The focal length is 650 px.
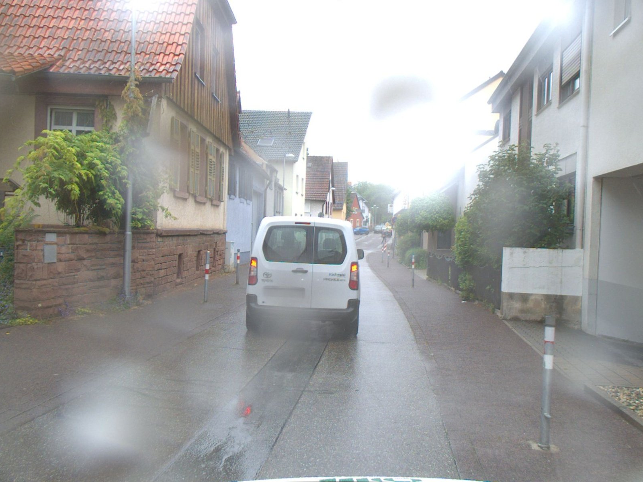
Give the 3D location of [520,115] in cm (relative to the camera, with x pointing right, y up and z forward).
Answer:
(626, 376, 2021)

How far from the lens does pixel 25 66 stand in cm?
1163

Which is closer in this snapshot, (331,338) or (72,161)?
(331,338)

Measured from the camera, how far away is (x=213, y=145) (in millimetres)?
18526

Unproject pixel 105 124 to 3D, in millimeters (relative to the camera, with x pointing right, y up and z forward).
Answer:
(-4339, 2233, 13107)

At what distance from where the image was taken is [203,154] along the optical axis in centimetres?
1813

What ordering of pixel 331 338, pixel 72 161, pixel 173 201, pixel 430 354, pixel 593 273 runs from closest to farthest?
pixel 430 354, pixel 331 338, pixel 72 161, pixel 593 273, pixel 173 201

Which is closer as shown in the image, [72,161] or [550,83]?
[72,161]

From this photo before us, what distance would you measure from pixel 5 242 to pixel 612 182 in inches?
421

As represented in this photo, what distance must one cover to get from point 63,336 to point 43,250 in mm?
1566

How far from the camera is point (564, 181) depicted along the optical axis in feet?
48.6

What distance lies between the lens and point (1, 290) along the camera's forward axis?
10.1 metres

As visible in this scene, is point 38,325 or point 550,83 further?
point 550,83

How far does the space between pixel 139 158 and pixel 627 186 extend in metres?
8.98

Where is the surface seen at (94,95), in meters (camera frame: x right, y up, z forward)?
(-4.49, 2.74, 12.95)

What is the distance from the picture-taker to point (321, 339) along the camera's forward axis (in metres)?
9.65

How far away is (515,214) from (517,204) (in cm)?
22

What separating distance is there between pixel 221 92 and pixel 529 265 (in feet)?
36.1

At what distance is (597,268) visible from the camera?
12033 mm

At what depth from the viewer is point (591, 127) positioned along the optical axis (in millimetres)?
12328

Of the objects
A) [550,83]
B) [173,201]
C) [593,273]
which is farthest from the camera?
[550,83]

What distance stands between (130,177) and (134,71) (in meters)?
1.82

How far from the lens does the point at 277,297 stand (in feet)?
31.5
